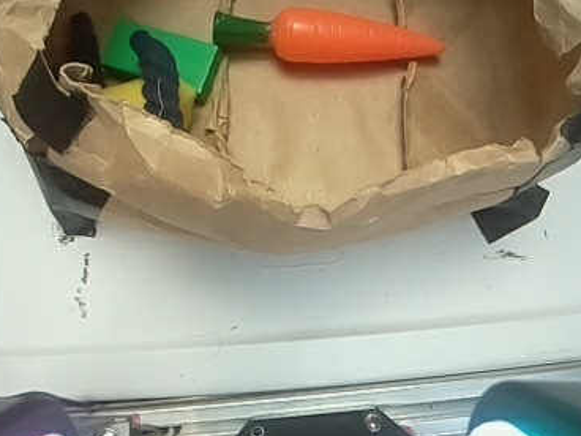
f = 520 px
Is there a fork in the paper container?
No, there is no fork in it.
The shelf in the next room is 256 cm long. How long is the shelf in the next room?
The shelf in the next room is 256 cm long.
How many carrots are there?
One carrot
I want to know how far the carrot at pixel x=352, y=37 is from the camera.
28.4 cm
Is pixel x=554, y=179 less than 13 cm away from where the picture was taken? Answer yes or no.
no
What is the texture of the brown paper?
Creased and crumpled
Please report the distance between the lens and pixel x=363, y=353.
28.3 cm
